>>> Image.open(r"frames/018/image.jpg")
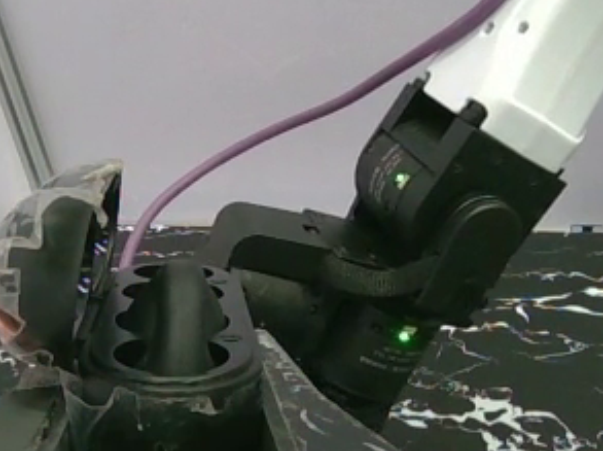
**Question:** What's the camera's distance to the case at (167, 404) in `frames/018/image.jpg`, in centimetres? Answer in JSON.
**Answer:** {"estimate_cm": 9.8}

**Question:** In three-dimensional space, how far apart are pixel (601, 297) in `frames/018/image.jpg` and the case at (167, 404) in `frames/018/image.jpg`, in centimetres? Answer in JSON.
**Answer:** {"estimate_cm": 65.1}

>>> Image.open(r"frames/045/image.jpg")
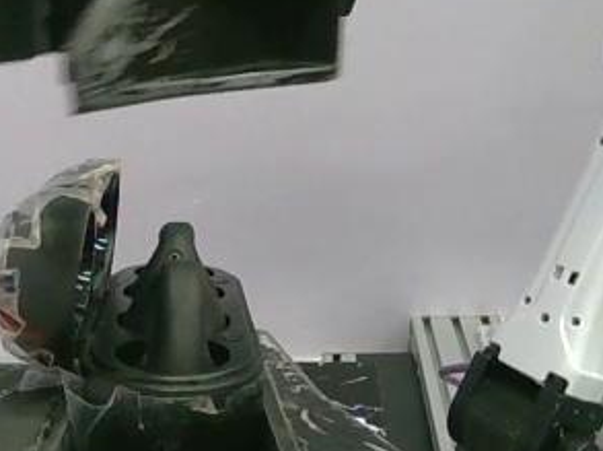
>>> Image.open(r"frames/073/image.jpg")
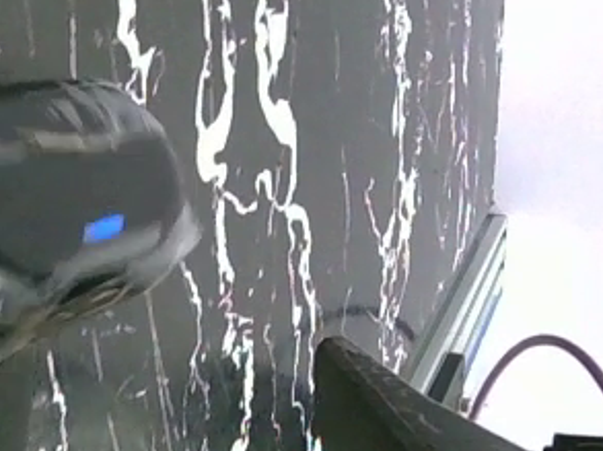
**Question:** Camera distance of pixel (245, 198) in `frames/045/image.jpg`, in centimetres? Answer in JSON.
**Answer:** {"estimate_cm": 83.0}

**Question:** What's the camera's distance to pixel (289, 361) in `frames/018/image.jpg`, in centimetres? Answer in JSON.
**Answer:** {"estimate_cm": 12.6}

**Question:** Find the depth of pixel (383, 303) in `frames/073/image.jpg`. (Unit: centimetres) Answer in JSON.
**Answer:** {"estimate_cm": 39.4}

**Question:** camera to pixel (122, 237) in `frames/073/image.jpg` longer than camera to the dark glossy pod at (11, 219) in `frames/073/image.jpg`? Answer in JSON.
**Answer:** {"estimate": true}

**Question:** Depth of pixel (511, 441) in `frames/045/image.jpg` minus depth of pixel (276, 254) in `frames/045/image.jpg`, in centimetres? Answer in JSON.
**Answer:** {"estimate_cm": -33.8}

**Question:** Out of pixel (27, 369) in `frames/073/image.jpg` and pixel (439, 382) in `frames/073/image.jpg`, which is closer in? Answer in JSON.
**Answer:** {"estimate": "pixel (27, 369) in `frames/073/image.jpg`"}

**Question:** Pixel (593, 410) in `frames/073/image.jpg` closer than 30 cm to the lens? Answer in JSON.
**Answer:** {"estimate": false}

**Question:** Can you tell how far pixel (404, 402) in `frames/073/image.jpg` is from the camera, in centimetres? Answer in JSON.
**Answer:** {"estimate_cm": 11.0}

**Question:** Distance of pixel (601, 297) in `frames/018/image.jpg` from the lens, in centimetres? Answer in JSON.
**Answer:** {"estimate_cm": 69.4}

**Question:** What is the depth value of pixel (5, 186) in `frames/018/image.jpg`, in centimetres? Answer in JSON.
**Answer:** {"estimate_cm": 98.6}

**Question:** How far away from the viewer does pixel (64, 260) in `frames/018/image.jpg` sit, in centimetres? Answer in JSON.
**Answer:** {"estimate_cm": 9.2}

